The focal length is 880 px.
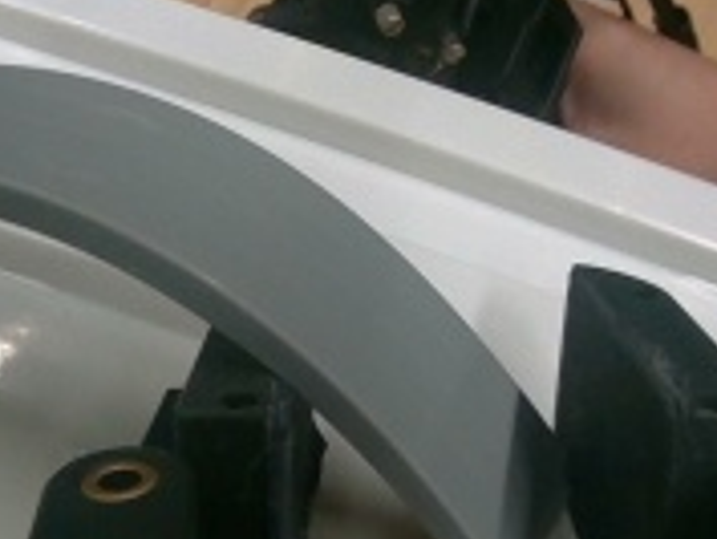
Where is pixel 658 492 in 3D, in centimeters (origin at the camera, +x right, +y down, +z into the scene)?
(2.7, 2.0, 7.7)

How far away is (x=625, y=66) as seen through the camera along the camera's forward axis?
0.261 metres

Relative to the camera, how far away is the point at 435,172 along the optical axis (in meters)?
0.159

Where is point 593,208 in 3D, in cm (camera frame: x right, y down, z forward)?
(4.0, -1.0, 14.9)

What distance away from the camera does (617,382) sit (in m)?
0.088

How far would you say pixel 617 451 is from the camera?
8.7 centimetres

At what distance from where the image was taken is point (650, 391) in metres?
0.080

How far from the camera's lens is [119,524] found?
6.5 cm

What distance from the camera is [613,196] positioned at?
0.151m

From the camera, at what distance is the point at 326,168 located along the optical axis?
0.160 meters

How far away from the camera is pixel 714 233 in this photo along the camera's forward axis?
0.486ft

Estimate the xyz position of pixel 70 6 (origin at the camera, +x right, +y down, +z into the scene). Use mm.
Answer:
(-53, -49, 165)
